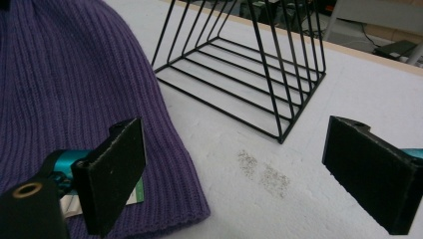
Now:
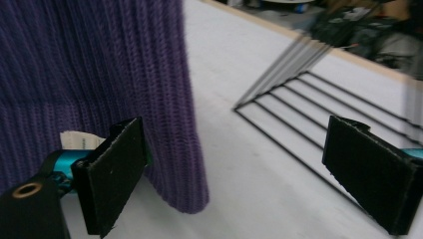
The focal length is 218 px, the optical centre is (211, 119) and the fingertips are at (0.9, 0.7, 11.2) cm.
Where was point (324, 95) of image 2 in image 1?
[241, 56]
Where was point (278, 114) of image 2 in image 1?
[198, 75]
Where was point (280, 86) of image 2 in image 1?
[194, 51]
